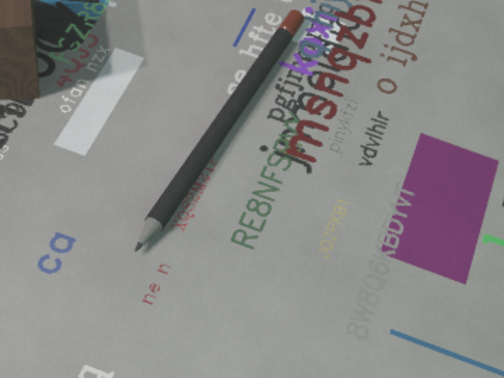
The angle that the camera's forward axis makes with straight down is 35 degrees.
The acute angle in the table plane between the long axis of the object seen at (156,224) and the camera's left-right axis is 64 degrees.
